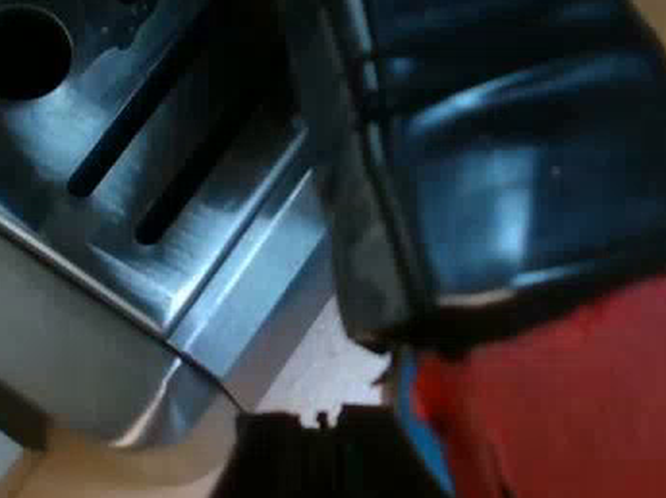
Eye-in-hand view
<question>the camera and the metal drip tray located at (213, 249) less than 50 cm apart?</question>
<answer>yes</answer>
